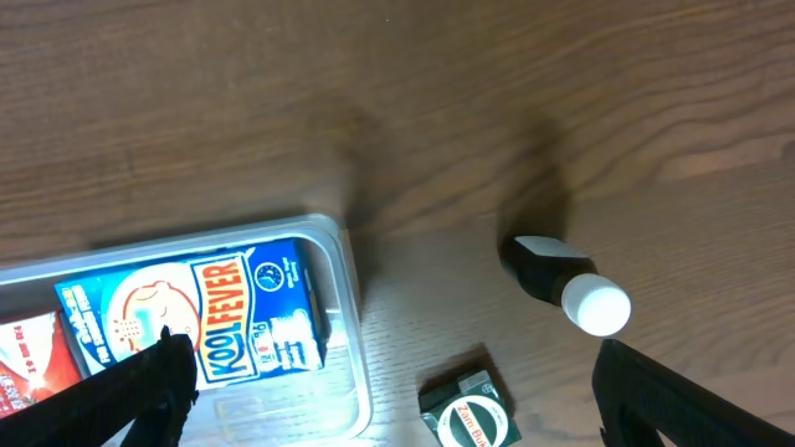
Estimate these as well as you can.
Q1. what's the side-to-side gap from the fingers to the blue carton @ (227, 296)
Reply in plain English.
A1. For the blue carton: 120mm to the left.

Q2. How much farther forward along the approach axis is the blue carton than the fingertips? Reply in plain English.
A2. The blue carton is 167mm ahead.

Q3. If I want the fingers aimed exactly at the container @ (304, 409), how do I shift them without going forward? Reply in plain English.
A3. The offset is 77mm to the left and 216mm down.

Q4. In the left-right direction, how far is the white cap from the fingers? Reply in plain English.
A4. It's 104mm to the right.

